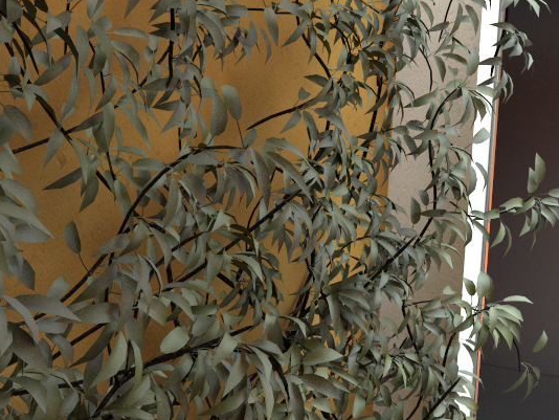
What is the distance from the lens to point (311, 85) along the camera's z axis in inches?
88.9

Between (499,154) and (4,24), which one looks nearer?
(4,24)

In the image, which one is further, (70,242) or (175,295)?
(70,242)

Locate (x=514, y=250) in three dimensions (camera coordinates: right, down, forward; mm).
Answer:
(1468, 255, 5700)

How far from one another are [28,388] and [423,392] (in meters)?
1.33

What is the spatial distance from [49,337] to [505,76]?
1439 millimetres

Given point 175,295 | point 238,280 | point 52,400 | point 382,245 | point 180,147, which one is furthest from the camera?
point 382,245

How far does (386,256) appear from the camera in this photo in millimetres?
2060

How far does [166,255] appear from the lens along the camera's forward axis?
3.83ft

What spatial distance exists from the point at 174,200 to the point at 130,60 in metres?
0.34

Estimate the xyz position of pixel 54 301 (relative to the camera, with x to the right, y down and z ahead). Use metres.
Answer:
(-0.24, 0.10, 1.03)

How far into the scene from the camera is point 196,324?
1.38 m

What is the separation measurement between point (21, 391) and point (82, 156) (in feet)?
1.24

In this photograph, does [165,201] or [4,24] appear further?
[165,201]

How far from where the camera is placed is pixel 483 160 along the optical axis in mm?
2523

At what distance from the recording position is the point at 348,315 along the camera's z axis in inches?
77.0

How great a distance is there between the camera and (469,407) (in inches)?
92.4

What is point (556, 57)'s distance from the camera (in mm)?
5545

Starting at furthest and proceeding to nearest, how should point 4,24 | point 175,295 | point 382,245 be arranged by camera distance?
point 382,245
point 175,295
point 4,24

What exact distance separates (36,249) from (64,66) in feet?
1.41

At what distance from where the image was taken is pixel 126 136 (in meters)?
1.77

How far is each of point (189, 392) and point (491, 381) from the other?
4.29 meters

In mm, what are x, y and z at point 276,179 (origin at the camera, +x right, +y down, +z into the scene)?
(-5, -71, 2171)
